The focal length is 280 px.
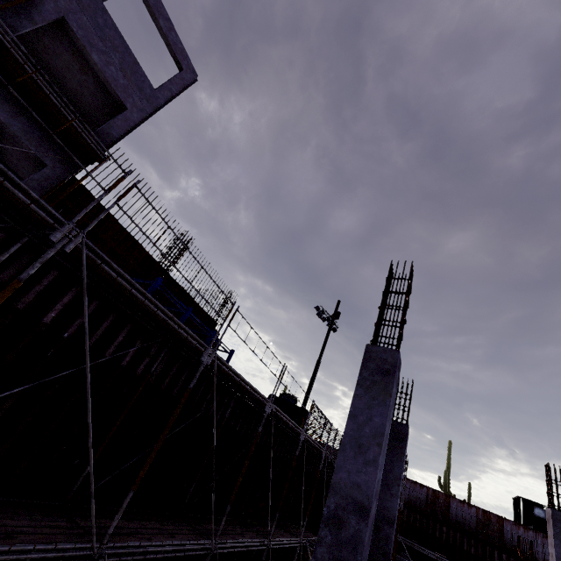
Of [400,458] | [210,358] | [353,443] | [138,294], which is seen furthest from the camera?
[400,458]

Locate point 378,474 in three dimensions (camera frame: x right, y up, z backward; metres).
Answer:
(1.45, -2.87, -4.15)

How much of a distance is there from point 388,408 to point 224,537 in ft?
25.8

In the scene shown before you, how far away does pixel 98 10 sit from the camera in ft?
32.9

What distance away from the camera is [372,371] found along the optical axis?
198 inches

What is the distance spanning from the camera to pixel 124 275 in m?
4.97

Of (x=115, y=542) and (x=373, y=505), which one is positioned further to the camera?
(x=115, y=542)

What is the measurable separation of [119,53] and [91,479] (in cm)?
1382

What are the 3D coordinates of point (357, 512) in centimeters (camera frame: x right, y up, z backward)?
(106, -322, -389)

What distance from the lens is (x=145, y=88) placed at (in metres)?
11.7

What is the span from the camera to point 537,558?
74.5 ft

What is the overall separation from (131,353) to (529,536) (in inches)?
1405

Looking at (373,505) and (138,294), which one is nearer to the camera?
(373,505)

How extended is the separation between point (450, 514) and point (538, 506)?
9.93 metres

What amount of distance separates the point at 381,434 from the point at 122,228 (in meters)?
11.6

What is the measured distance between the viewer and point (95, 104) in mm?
12320

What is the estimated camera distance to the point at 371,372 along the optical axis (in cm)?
502

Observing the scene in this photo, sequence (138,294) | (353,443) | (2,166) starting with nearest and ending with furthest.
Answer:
(2,166) < (353,443) < (138,294)

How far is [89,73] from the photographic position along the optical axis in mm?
11141

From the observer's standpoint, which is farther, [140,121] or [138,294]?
[140,121]

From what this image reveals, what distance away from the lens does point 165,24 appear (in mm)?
12258

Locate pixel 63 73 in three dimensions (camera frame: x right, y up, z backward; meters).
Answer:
(-9.00, 8.60, -11.64)

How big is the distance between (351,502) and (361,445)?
2.43 ft
